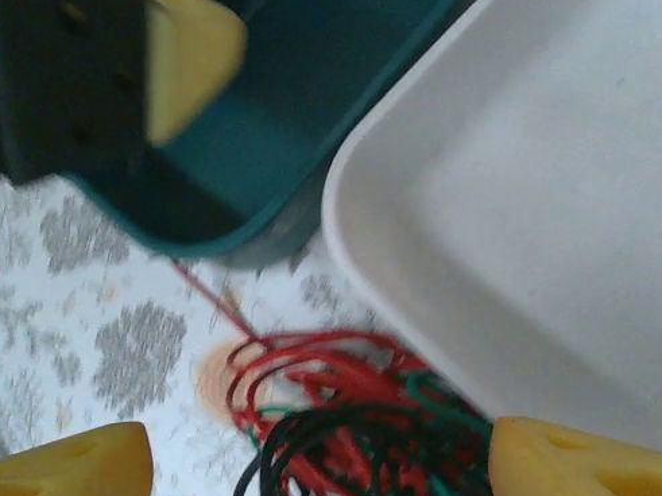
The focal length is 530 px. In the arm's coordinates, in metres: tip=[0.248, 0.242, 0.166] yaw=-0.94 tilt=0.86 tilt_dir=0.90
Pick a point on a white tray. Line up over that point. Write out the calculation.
White tray: pixel (534, 204)
Spot straight below the gripper: (403, 450)
Gap right in the image ≈ 0.063 m
Gap up in the image ≈ 0.107 m
Image right, in the arm's axes = (cos(yaw), sin(yaw)) = (cos(-0.94), sin(-0.94)) = (0.590, -0.808)
Image up, in the arm's axes = (-sin(yaw), cos(yaw)) = (0.808, 0.590)
Move = gap right × image right + gap up × image up = 0.063 × (0.590, -0.808) + 0.107 × (0.808, 0.590) = (0.124, 0.012) m
New position = tip + move = (0.248, 0.242) + (0.124, 0.012) = (0.372, 0.254) m
Length of the move = √(0.124² + 0.012²) = 0.125 m
Already lined up (within 0.02 m)? 0.125 ≥ 0.02, so no
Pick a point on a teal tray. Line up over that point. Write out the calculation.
Teal tray: pixel (343, 2)
Spot straight below the gripper: (403, 450)
Gap right in the image ≈ -0.023 m
Gap up in the image ≈ 0.253 m
Image right, in the arm's axes = (cos(yaw), sin(yaw)) = (cos(-0.94), sin(-0.94)) = (0.590, -0.808)
Image up, in the arm's axes = (-sin(yaw), cos(yaw)) = (0.808, 0.590)
Move = gap right × image right + gap up × image up = -0.023 × (0.590, -0.808) + 0.253 × (0.808, 0.590) = (0.191, 0.168) m
New position = tip + move = (0.248, 0.242) + (0.191, 0.168) = (0.439, 0.410) m
Length of the move = √(0.191² + 0.168²) = 0.254 m
Already lined up (within 0.02 m)? 0.254 ≥ 0.02, so no
